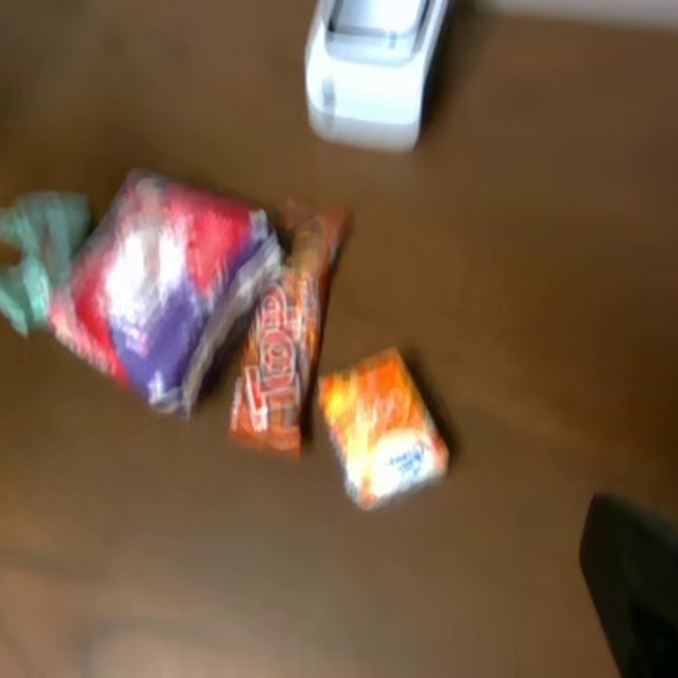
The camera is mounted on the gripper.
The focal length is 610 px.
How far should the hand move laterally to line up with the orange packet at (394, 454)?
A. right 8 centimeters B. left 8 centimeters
A
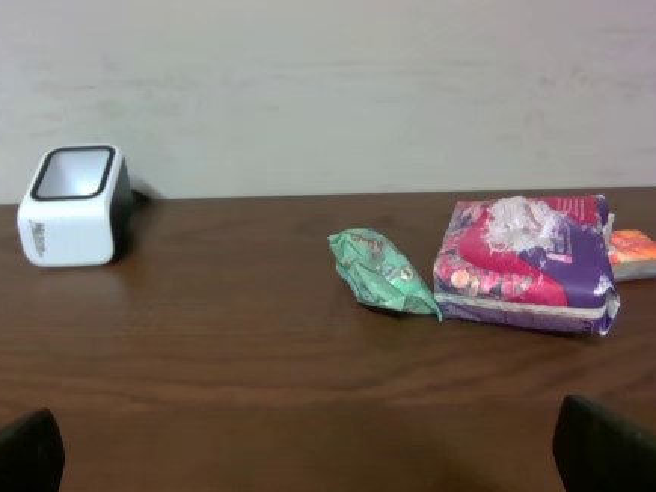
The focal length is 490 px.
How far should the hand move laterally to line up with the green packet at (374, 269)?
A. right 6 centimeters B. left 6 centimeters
A
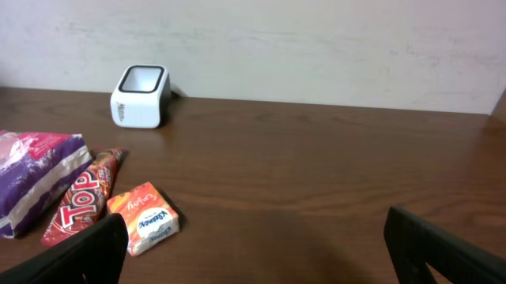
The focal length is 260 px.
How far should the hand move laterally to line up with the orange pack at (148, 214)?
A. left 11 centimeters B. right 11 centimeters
A
